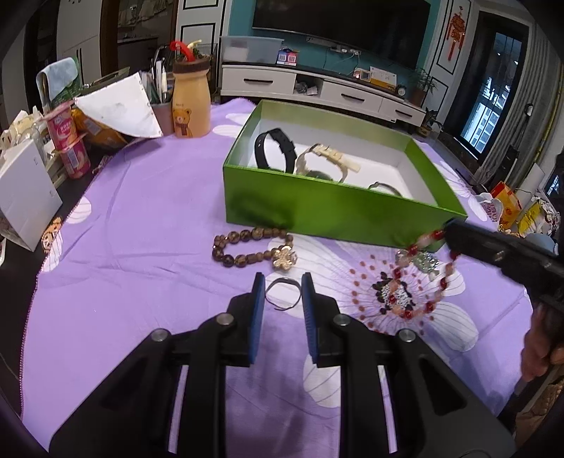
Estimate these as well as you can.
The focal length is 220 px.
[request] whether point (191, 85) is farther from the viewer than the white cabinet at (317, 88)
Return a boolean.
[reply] False
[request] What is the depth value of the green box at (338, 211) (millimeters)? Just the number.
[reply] 200
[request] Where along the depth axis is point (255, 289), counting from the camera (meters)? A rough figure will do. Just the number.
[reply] 0.10
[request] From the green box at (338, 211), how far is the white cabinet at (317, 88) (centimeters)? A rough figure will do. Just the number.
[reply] 187
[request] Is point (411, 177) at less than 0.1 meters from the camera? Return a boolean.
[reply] False
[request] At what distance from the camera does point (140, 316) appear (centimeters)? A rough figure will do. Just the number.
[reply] 14
